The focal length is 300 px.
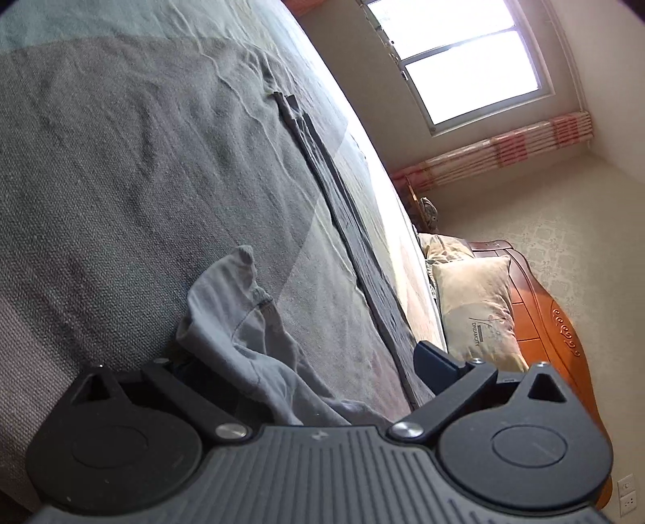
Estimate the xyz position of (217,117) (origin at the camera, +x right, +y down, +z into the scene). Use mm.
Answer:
(-84, -129, 217)

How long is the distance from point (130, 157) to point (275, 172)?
0.531 ft

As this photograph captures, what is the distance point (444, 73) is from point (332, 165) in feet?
8.10

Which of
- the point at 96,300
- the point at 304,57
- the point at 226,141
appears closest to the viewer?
the point at 96,300

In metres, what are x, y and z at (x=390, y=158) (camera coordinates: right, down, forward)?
(0.632, -1.003, 2.476)

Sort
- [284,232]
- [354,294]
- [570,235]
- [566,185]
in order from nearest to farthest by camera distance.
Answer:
[284,232] → [354,294] → [570,235] → [566,185]

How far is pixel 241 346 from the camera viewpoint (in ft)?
0.48

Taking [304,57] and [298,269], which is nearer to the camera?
[298,269]

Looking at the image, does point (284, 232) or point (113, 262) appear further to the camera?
point (284, 232)

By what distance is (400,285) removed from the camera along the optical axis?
65.6 centimetres

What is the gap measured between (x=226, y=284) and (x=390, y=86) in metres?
2.56

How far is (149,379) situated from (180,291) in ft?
0.24

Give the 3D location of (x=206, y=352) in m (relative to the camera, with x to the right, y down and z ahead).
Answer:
(-0.047, 0.034, 0.117)

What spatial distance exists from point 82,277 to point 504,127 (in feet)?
9.81

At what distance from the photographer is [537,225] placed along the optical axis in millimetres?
1817

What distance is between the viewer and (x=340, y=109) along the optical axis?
847mm

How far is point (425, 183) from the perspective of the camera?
242.6cm

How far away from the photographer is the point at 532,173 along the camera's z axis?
223.3 cm

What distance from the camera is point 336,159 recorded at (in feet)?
1.73

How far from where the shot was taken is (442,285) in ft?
4.43

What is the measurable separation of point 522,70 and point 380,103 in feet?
4.88

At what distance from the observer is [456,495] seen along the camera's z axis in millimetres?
38

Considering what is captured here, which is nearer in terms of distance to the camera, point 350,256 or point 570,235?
point 350,256
